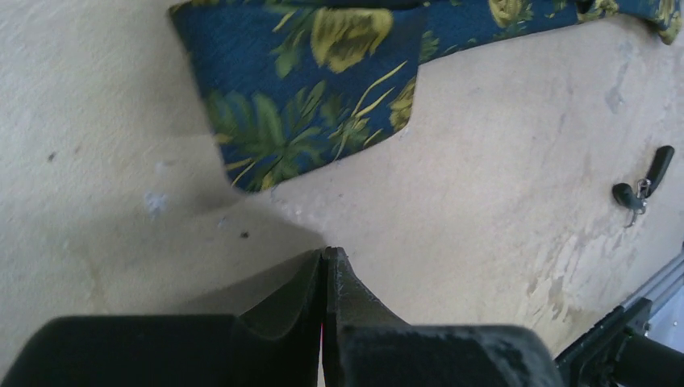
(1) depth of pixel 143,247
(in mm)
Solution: It's about 112 mm away.
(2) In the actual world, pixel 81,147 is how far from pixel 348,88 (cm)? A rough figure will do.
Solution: I'd say 8 cm.
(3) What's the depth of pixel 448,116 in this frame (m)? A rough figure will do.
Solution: Depth: 0.18 m.
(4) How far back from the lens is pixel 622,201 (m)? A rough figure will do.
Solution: Roughly 0.33 m.
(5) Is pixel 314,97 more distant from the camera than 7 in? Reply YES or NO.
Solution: NO
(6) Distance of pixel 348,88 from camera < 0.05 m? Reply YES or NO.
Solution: NO
